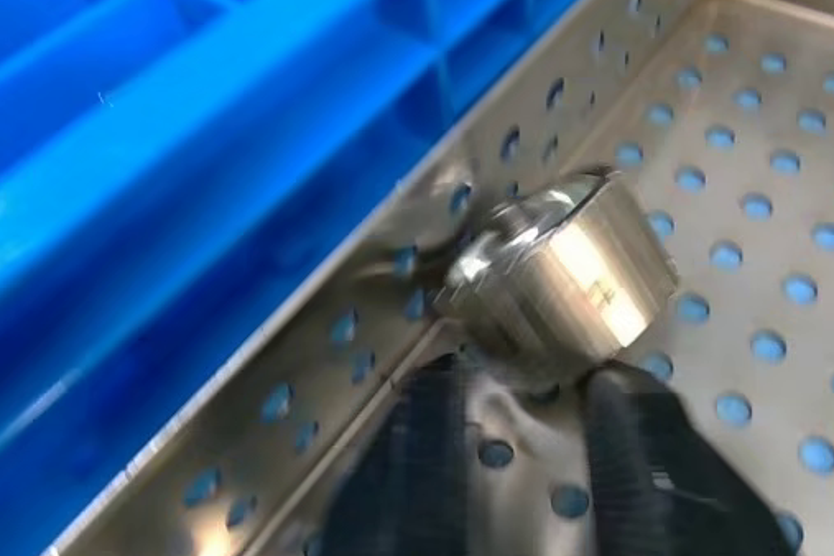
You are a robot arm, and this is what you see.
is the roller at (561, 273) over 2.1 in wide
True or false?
False.
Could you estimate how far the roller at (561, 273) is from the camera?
About 9.4 cm.
